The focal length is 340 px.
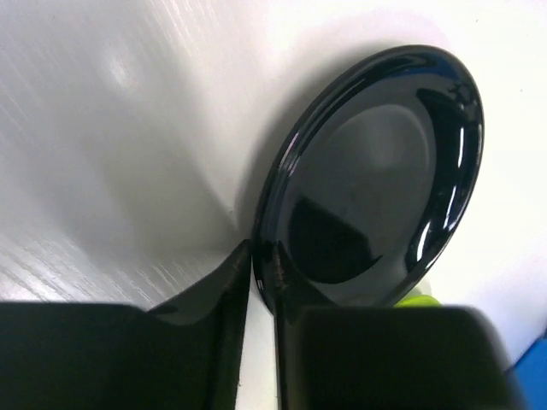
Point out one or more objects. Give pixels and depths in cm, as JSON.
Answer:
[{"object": "black plate", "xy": [376, 179], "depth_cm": 17.4}]

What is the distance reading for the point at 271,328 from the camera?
0.042 metres

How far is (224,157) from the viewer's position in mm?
129

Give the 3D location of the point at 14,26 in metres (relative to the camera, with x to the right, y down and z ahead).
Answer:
(-0.066, -0.046, 0.085)

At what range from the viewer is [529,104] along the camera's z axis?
24.7 centimetres

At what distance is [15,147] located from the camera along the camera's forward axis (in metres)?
0.094

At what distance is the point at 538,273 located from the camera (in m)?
0.449

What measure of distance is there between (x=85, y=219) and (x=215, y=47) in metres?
0.073

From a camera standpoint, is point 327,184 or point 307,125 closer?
point 307,125

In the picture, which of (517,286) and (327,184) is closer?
(327,184)

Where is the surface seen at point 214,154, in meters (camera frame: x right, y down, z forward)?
(-0.022, -0.020, 0.127)

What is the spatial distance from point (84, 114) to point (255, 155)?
0.203 ft

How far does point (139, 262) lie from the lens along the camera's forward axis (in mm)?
128

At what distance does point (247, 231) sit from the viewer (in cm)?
15.0

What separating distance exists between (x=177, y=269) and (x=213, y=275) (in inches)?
1.73

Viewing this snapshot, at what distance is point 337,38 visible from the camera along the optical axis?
136 mm

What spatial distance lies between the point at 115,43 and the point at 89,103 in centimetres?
1.9

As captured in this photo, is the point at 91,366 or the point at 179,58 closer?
the point at 91,366
